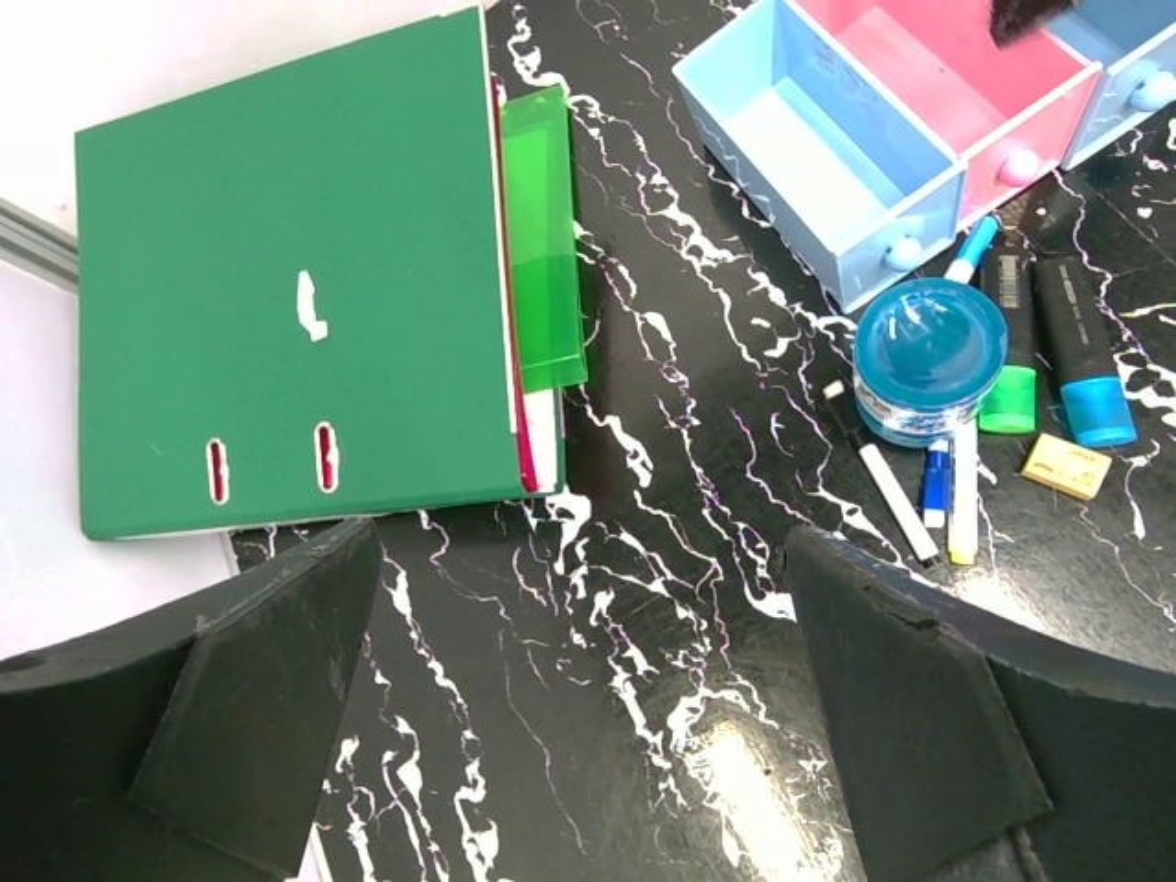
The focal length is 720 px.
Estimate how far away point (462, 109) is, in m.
0.41
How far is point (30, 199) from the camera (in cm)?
54.3
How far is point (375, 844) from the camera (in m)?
0.43
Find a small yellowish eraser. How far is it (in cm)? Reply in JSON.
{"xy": [1059, 463], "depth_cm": 35.6}
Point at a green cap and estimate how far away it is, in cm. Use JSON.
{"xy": [1011, 405], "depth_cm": 36.8}
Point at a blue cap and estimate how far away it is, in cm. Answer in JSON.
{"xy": [1099, 421], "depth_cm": 35.3}
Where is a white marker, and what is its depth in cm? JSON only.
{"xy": [842, 408], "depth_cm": 41.1}
